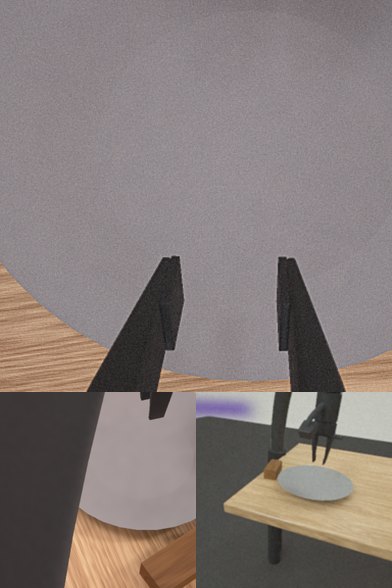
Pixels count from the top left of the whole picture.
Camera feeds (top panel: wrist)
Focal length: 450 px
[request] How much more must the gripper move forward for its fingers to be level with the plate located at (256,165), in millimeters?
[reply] 83
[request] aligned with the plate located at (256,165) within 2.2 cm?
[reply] yes
